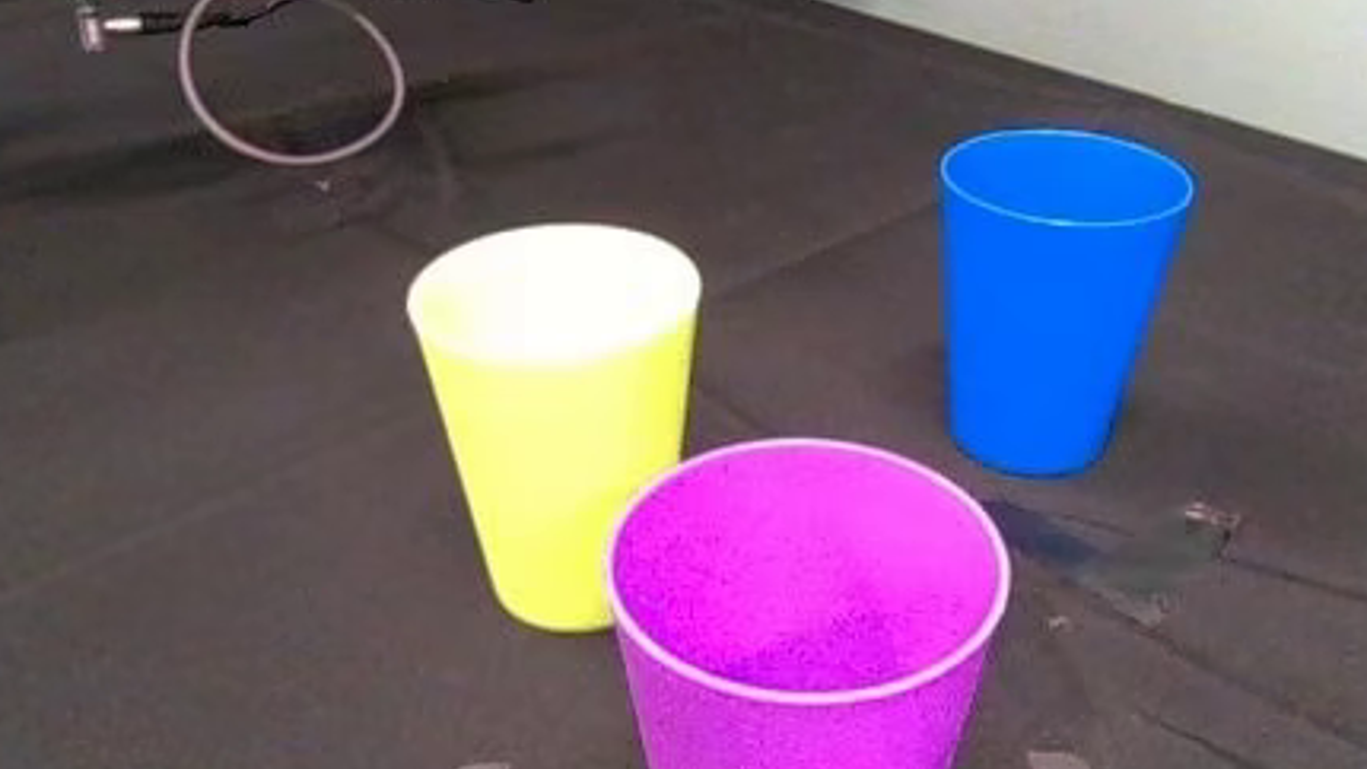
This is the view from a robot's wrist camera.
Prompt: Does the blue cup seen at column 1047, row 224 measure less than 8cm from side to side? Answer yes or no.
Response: Yes

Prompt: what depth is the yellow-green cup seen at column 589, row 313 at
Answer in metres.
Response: Roughly 0.304m

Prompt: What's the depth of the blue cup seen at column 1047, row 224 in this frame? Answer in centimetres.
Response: Roughly 29.9cm

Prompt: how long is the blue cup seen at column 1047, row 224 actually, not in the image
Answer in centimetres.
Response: Roughly 9.5cm

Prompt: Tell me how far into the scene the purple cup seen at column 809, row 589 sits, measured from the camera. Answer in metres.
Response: Roughly 0.236m

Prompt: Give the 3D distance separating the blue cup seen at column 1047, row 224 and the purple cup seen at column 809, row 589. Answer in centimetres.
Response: Roughly 11.8cm

